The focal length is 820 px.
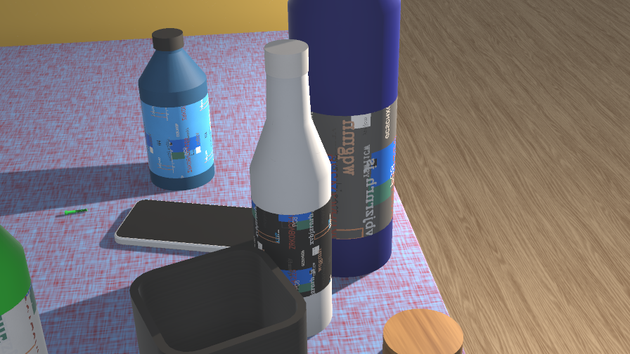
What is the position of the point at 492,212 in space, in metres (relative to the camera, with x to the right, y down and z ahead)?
(0.455, 0.091, 2.099)

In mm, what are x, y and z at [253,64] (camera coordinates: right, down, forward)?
(-86, -157, 1147)

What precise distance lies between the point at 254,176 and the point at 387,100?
0.131 meters

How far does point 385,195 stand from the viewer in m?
0.691

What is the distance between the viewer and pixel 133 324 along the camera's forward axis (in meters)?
0.661

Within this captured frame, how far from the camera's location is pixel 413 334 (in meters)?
0.608

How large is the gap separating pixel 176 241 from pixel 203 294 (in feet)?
0.501

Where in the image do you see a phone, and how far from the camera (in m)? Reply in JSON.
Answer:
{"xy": [186, 226], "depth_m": 0.772}

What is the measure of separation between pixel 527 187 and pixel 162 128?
5.162 feet

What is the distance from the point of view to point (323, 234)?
0.609 metres

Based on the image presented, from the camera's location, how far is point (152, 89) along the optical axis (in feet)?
2.610

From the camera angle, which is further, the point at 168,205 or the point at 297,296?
the point at 168,205

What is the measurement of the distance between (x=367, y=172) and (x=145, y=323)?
0.226 m

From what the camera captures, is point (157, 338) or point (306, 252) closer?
point (157, 338)

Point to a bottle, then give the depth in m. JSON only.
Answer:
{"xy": [176, 116], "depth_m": 0.805}

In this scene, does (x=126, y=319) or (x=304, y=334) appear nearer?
(x=304, y=334)

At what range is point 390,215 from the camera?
0.712 metres

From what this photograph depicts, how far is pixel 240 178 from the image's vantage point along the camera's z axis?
0.868m

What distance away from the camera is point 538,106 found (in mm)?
2654
